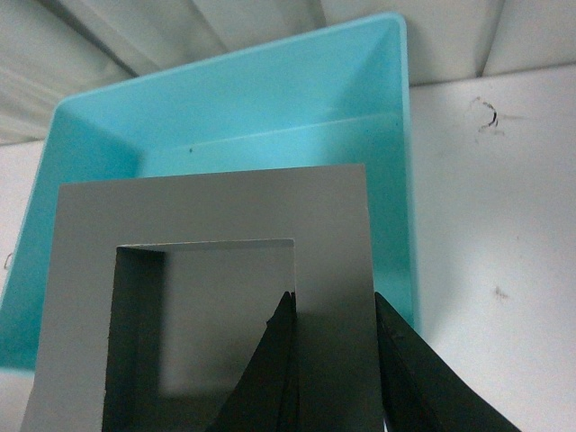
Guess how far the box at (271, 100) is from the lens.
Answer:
0.310 m
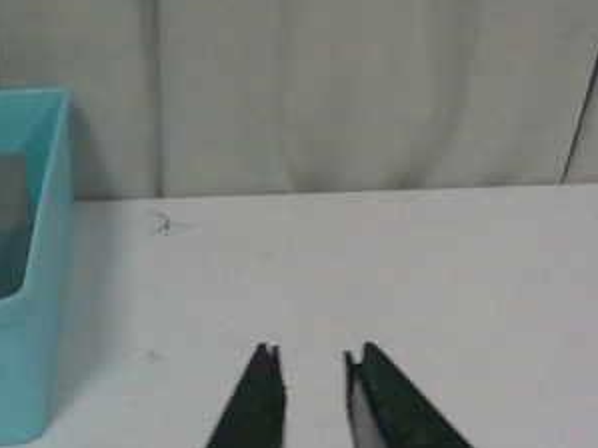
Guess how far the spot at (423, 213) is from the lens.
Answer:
0.615 m
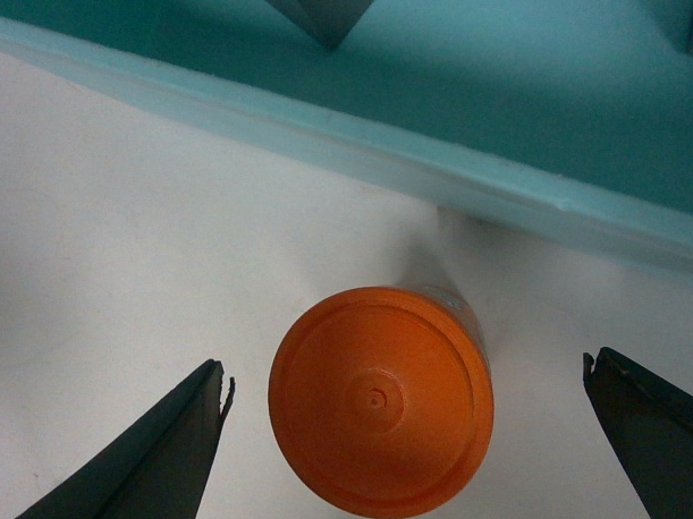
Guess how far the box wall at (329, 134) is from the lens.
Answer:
0.074 m
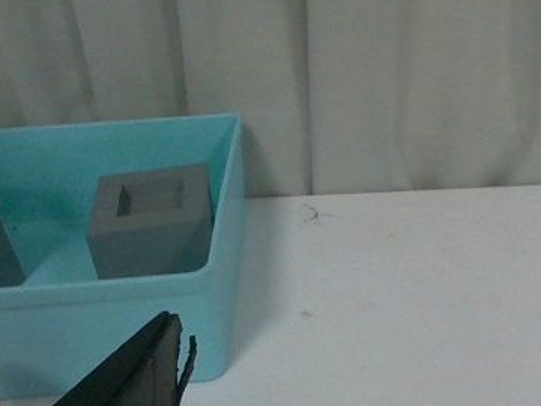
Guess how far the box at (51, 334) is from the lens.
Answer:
0.396 m
